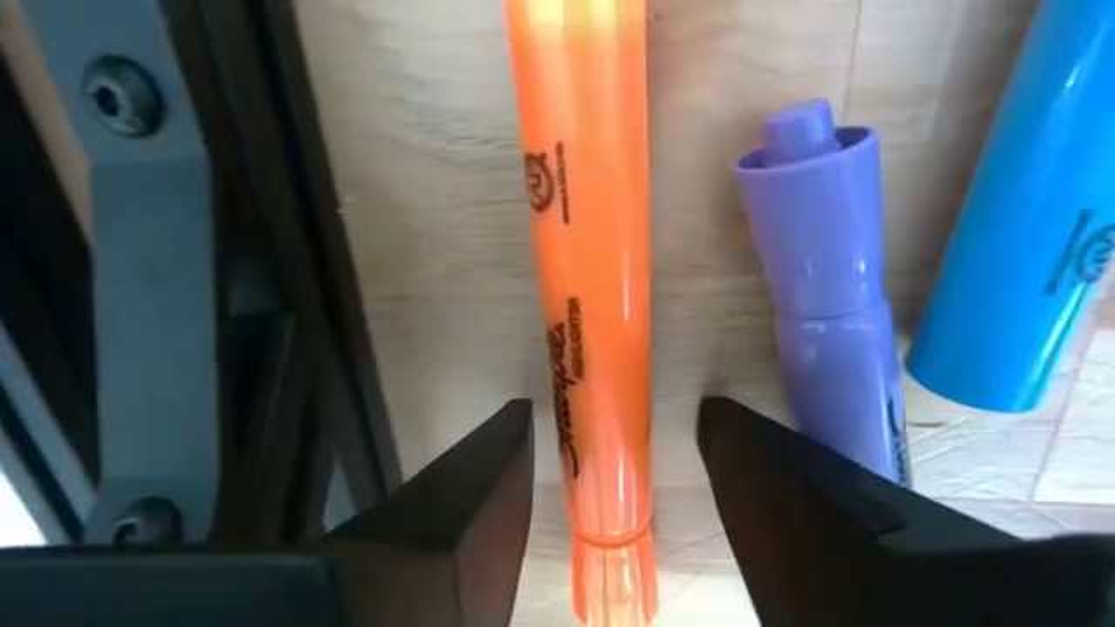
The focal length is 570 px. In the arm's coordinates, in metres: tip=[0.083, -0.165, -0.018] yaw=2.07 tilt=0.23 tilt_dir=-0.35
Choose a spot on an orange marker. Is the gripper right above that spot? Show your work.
Orange marker: pixel (584, 298)
Going straight down, the gripper lands at: (614, 417)
Gap right in the image ≈ -0.004 m
Gap up in the image ≈ 0.034 m
Image right, in the arm's axes = (cos(yaw), sin(yaw)) = (cos(2.07), sin(2.07)) = (-0.479, 0.878)
Image up, in the arm's axes = (-sin(yaw), cos(yaw)) = (-0.878, -0.479)
Move = gap right × image right + gap up × image up = -0.004 × (-0.479, 0.878) + 0.034 × (-0.878, -0.479) = (-0.028, -0.020) m
New position = tip + move = (0.083, -0.165) + (-0.028, -0.020) = (0.055, -0.185) m
Length of the move = √((-0.028)² + (-0.020)²) = 0.034 m
Lined up (within 0.02 m)? 0.034 ≥ 0.02, so no
